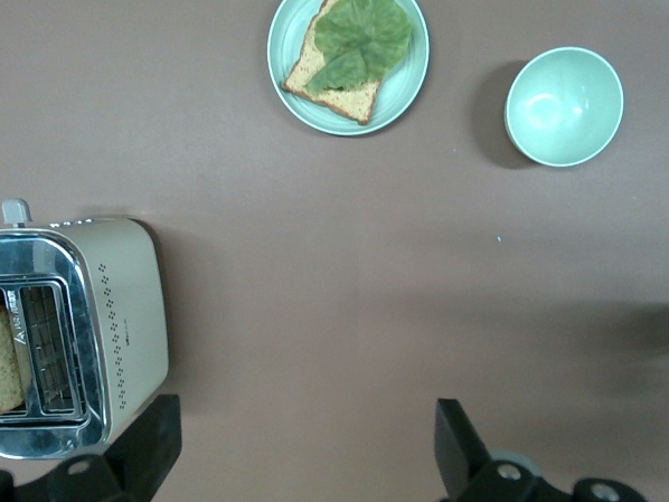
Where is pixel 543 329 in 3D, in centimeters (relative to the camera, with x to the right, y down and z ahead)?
(29.2, 10.9, 60.0)

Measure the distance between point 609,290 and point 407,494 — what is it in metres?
0.417

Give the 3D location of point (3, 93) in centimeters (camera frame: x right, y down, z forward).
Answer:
(-44.4, -21.2, 58.3)

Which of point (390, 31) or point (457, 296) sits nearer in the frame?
point (390, 31)

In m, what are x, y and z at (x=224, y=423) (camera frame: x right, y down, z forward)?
(-0.165, 0.258, 0.642)

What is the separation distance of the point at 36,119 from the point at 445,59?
551mm

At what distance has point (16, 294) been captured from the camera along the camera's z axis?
0.440 m

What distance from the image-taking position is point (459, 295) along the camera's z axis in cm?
59.8

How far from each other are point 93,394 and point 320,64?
1.503 ft

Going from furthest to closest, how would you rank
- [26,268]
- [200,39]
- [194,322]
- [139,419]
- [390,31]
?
1. [194,322]
2. [200,39]
3. [390,31]
4. [26,268]
5. [139,419]

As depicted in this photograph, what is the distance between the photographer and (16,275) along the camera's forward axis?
1.427 feet

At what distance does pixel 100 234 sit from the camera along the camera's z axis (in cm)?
49.4

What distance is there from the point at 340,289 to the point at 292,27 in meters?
0.344

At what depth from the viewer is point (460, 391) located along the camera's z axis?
61.8 cm

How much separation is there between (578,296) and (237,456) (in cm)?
54.7

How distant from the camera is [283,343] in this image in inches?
24.39

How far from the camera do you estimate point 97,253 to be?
46.8cm

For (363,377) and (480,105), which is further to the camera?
(363,377)

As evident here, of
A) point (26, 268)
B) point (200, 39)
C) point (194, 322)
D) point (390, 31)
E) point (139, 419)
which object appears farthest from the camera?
point (194, 322)

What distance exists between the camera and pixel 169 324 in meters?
0.623

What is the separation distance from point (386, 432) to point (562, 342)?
28.1 centimetres

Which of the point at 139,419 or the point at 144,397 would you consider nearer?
the point at 139,419

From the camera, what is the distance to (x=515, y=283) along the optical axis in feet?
1.942
